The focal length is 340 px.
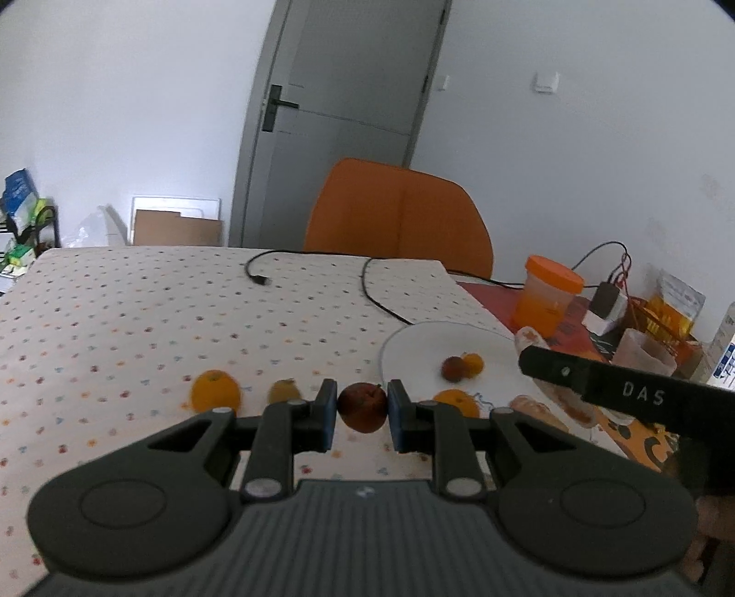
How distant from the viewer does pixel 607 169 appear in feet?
2.393

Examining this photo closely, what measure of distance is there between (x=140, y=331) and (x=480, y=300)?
50.9 cm

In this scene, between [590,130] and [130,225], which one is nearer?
[590,130]

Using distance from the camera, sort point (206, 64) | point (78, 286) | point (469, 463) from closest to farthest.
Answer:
point (469, 463)
point (78, 286)
point (206, 64)

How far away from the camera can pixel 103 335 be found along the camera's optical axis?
10.29 inches

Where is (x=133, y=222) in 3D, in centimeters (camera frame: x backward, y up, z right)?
(-134.2, 41.2, -112.4)

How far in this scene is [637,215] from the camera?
0.659 m

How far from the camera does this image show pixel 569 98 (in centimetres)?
80.2

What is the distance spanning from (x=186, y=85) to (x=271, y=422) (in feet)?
5.600

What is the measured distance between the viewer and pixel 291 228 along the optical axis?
1713mm

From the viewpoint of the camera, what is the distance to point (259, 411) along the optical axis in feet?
0.807

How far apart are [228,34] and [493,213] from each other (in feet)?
4.716

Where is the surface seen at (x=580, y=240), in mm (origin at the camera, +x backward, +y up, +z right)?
(-850, 196, 630)

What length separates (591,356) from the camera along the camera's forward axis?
488mm

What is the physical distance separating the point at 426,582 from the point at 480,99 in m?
1.566

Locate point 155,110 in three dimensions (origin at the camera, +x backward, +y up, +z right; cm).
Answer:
(-116.7, 91.5, -97.5)

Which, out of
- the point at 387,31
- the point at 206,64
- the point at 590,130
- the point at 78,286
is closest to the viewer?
the point at 78,286

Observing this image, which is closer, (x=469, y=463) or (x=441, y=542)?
(x=441, y=542)

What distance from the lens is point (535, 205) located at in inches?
39.76

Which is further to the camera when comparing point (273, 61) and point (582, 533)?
point (273, 61)

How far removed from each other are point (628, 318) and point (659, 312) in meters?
0.102

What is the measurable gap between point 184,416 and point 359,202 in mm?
605

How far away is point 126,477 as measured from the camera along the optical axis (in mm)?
52
